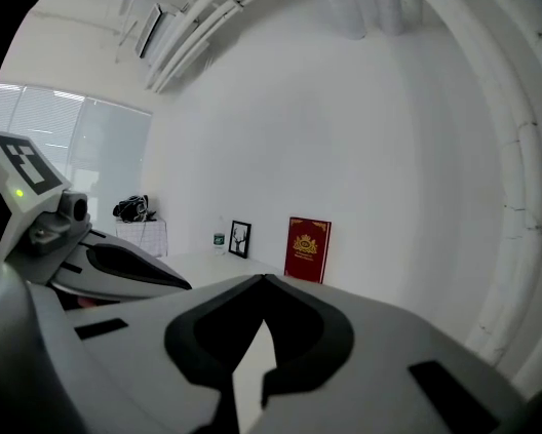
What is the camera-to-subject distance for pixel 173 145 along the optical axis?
1651 mm

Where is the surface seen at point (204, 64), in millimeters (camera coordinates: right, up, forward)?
(-858, 1951, 1353)

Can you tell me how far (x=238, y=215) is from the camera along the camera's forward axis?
93.9cm

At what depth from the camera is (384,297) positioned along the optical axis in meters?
0.491

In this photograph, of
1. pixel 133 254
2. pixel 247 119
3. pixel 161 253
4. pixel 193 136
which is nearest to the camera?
pixel 133 254

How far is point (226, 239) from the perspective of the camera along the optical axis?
1002mm

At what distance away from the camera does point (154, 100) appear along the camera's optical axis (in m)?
1.681

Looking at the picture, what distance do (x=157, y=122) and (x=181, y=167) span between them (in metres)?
1.291

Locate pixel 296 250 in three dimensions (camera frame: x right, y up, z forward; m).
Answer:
(0.108, -0.147, 0.666)

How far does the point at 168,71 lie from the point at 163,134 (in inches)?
37.41

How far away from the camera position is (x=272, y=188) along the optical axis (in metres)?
0.785

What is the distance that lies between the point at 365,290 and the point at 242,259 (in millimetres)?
631

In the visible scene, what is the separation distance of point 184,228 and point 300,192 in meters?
1.241

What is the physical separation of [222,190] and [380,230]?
3.066 ft

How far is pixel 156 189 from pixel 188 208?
1117 mm

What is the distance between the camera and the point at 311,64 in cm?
60.3

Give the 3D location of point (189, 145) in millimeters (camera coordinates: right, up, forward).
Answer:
(-832, 717, 1361)

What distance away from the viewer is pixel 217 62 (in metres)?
1.170

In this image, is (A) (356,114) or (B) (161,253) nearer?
(A) (356,114)

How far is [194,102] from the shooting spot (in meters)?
1.374

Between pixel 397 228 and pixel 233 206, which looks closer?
pixel 397 228

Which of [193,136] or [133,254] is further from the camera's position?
[193,136]

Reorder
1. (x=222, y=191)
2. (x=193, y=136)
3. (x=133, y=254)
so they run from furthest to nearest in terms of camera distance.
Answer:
(x=193, y=136)
(x=222, y=191)
(x=133, y=254)
